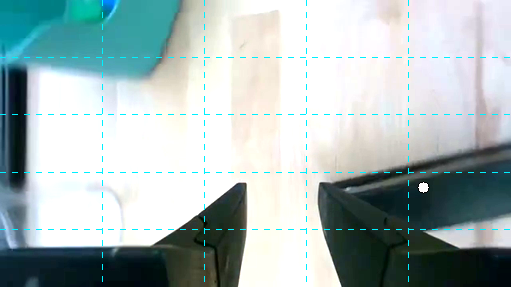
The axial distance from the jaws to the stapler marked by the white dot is 3.0 cm.
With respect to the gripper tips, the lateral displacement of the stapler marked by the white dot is 8.2 cm right.
